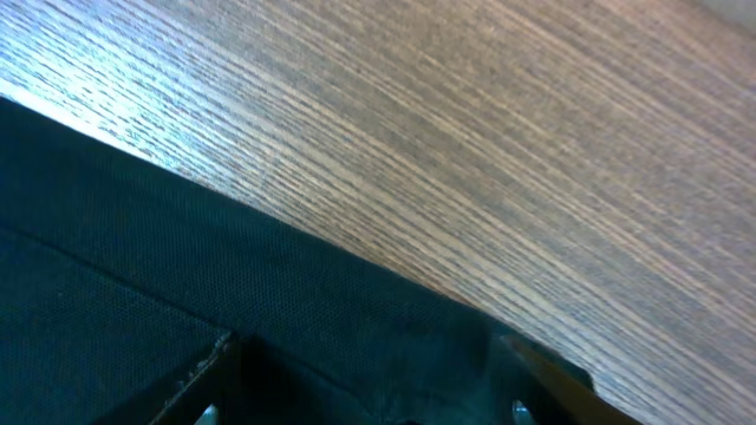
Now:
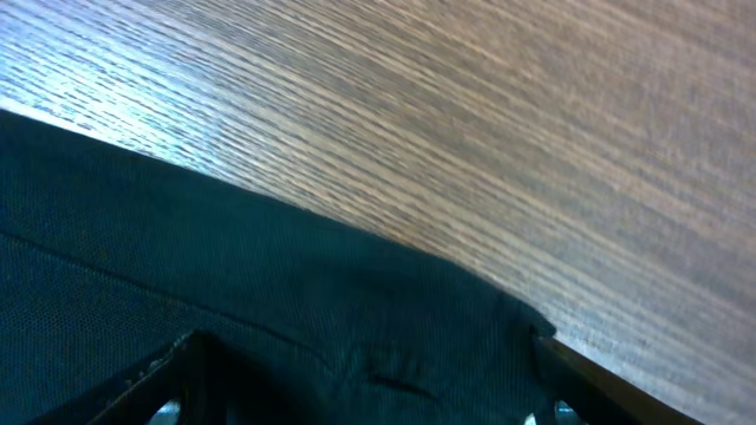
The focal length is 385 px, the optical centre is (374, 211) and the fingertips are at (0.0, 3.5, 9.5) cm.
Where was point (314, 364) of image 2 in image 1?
[353, 404]
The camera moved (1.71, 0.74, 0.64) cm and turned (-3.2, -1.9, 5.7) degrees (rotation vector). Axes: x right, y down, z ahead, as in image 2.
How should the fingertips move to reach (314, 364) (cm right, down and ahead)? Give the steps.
Match in image 1: (353, 404)
Lens distortion: small
Without the rotation = (353, 404) rotated by (3.2, 1.9, -5.7) degrees = (384, 378)
Parallax in x = 384 - 314 = 70 px
Pixels from centre = 384 - 374 = 10 px
Depth = (focal length * move right - pixels from centre * move ahead) / parallax = (385 * 1.71 - 10 * 0.64) / 70 = (658.35 - 6.4) / 70 = 651.95 / 70 = 9.3 cm
Right of the camera = (x - centre x) * depth / focal length = (314 - 374) * 9.3 / 385 = -1.4 cm
Down from the camera = (y - centre y) * depth / focal length = (364 - 211) * 9.3 / 385 = 3.7 cm
Offset = (right, down, depth) - fingertips = (-1.4, 3.7, 9.3) - (0.0, 3.5, 9.5) = (-1.4, 0.2, -0.2) cm
Between the fingers? yes
